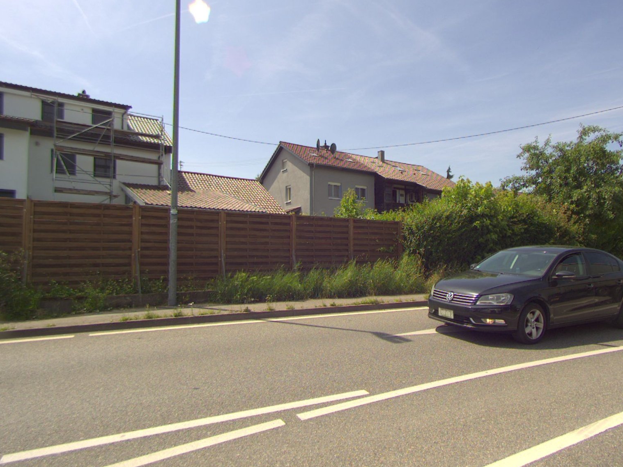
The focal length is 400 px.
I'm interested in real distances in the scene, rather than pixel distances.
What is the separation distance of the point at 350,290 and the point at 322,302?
1830mm

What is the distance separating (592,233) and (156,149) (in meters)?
23.0

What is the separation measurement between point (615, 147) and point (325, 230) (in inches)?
602

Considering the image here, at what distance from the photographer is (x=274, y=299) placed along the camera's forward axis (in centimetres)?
904

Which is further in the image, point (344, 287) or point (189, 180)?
point (189, 180)

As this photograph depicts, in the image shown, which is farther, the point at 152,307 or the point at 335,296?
the point at 335,296

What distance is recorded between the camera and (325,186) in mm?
32877

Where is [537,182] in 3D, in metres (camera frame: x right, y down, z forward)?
(9.83, -2.11, 17.29)

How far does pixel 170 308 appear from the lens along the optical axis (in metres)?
7.44

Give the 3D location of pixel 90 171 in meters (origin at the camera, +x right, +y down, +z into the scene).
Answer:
(-12.22, -3.29, 22.84)

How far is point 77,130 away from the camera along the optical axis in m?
22.0

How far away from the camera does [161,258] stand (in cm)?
897

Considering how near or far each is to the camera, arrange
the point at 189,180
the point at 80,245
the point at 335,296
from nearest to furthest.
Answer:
the point at 80,245 < the point at 335,296 < the point at 189,180

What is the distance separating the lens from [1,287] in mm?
7227

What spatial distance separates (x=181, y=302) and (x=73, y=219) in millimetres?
2619

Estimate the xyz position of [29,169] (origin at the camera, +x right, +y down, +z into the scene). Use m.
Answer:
(-14.53, -3.15, 21.38)

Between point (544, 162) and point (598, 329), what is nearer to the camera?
point (598, 329)

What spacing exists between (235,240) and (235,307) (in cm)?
233

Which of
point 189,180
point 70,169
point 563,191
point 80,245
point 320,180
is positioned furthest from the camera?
point 320,180

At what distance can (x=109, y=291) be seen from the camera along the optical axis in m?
8.32

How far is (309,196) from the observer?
32049 millimetres

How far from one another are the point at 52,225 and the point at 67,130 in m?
16.6

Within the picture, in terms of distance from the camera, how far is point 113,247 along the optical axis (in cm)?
852
